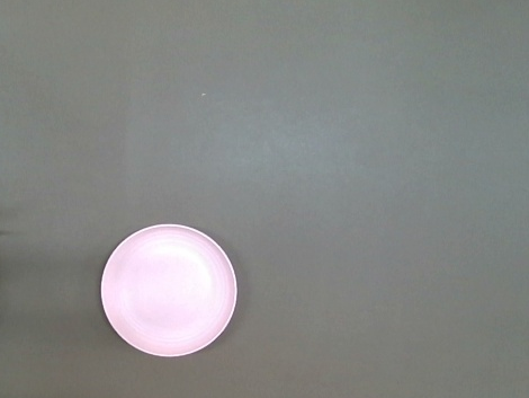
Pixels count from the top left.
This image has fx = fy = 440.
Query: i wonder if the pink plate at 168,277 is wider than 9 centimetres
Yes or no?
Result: Yes
